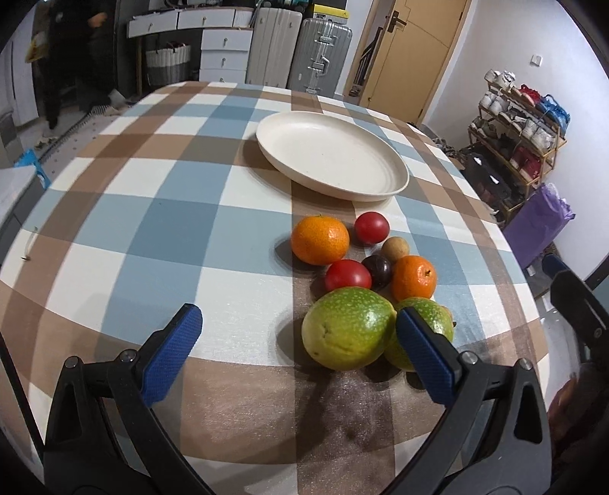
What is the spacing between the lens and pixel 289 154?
0.889ft

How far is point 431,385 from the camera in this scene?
0.067 metres

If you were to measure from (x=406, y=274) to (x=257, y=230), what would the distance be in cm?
12.2

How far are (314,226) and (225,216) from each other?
3.18 inches

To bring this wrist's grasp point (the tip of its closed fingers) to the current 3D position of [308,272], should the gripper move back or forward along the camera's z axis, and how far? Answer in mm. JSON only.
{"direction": "forward", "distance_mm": 45}

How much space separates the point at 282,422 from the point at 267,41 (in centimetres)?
177.8

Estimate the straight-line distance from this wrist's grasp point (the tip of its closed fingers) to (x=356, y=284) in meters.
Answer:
0.043

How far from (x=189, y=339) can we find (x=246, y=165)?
198 mm

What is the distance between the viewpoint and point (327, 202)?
23.4 cm

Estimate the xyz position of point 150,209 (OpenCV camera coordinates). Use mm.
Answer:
(-131, -26, 178)

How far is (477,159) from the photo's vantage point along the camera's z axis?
2.619 feet

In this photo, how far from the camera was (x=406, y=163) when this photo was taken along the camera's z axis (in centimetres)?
35.5

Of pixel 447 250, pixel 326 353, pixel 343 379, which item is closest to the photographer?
pixel 326 353

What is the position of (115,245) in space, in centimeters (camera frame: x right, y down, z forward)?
(-14.7, 0.5, 14.7)

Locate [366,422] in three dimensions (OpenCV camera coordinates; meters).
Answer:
(0.044, 0.116, 0.110)

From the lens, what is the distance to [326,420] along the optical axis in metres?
0.109

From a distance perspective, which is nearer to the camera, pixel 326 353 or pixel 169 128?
pixel 326 353

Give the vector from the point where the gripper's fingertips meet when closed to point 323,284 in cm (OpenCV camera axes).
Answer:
(1.9, -0.1, 4.1)

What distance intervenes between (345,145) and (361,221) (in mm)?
177

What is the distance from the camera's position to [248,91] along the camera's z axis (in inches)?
17.00

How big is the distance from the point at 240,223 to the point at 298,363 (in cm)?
11.9

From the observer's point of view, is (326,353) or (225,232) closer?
(326,353)

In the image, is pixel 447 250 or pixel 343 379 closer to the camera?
pixel 343 379

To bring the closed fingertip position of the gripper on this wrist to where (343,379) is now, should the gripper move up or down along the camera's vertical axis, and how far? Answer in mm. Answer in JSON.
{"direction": "down", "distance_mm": 55}

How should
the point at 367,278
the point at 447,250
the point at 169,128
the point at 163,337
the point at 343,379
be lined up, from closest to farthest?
the point at 163,337
the point at 343,379
the point at 367,278
the point at 447,250
the point at 169,128

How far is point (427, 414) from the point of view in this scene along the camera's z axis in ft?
0.378

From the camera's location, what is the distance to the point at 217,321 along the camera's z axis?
13.6 centimetres
